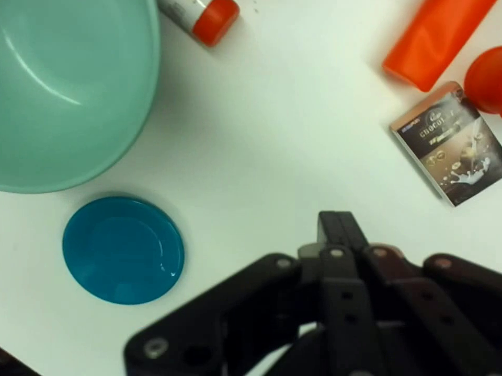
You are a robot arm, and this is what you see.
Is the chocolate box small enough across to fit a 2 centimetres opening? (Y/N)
N
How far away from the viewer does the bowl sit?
about 27.4 centimetres
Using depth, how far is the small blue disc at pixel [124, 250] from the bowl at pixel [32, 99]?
about 13.5 centimetres
